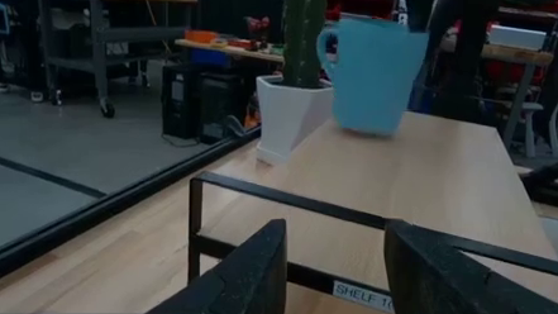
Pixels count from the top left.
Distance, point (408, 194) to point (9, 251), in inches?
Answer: Just about 14.6 inches.
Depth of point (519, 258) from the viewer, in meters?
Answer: 0.163 meters, roughly.
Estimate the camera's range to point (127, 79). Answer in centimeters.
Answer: Somewhere near 482.7 centimeters.
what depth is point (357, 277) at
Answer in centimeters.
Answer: Looks like 19.7 centimeters.
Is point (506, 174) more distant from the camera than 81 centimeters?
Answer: no
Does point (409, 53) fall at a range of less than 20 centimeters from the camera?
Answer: no
